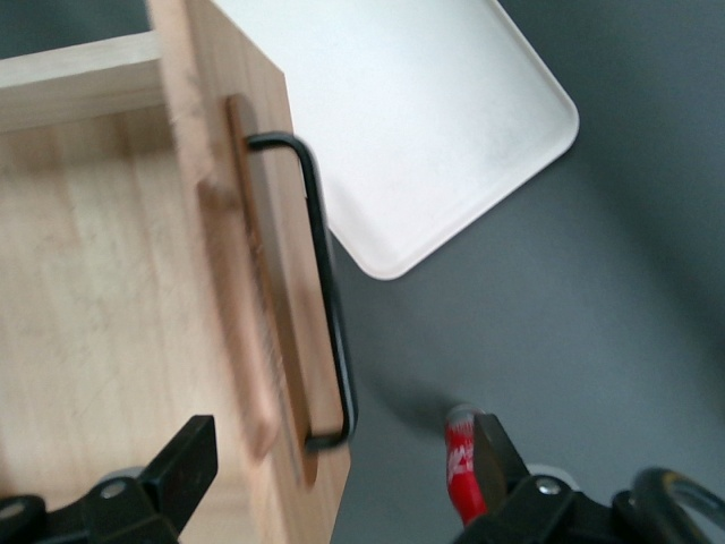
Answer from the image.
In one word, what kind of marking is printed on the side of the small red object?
Lettering

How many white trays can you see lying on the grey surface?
Just one

Where along the depth axis is the handle at pixel [330, 295], counting from the camera?
Close to 22.3cm.

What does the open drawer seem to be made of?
It seems to be made of light-coloured wood.

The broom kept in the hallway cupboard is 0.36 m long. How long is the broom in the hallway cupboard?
0.36 m

